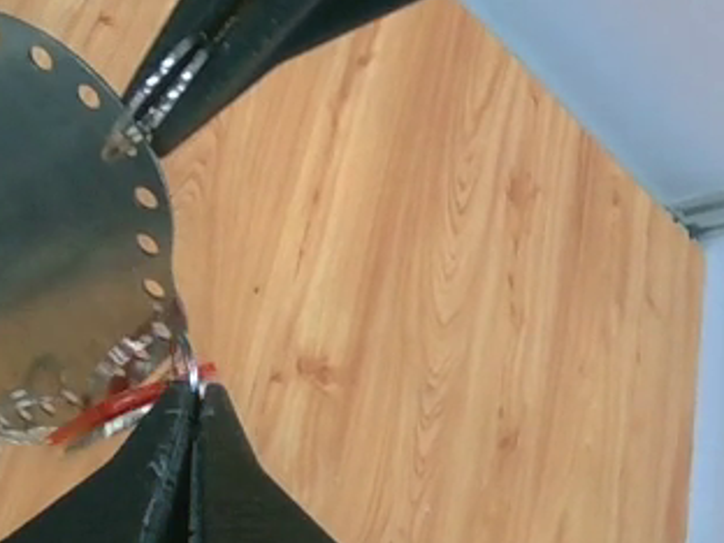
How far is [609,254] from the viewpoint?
83.4 centimetres

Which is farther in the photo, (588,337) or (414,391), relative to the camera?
(588,337)

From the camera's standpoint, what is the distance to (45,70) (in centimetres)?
14.6

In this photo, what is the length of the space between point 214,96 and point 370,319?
0.461 meters

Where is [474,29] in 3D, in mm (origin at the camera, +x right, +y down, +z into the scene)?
(80, -179, 751)

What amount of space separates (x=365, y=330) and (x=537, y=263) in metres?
0.200

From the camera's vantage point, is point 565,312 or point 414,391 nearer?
point 414,391

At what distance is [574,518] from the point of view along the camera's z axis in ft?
2.376

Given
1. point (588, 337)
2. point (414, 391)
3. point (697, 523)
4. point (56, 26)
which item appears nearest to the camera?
point (56, 26)

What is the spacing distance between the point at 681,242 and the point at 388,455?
1.478 ft

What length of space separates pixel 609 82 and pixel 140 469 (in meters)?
0.819

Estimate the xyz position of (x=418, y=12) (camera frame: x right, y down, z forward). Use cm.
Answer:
(3.7, -17.9, 70.1)

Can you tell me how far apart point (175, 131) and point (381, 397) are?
46.3 centimetres

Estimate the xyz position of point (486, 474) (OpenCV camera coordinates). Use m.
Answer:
(0.077, 0.131, 0.659)

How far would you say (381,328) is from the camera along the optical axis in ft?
2.005

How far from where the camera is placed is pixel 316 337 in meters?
0.566

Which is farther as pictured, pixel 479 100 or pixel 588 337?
pixel 588 337

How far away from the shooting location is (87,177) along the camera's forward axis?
0.501ft

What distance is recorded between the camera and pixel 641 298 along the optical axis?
2.818 feet

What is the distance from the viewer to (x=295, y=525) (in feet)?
0.296

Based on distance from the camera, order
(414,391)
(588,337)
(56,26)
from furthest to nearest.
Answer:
1. (588,337)
2. (414,391)
3. (56,26)

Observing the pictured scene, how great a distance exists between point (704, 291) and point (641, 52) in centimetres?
23.6

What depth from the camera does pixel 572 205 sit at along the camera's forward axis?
0.803 metres
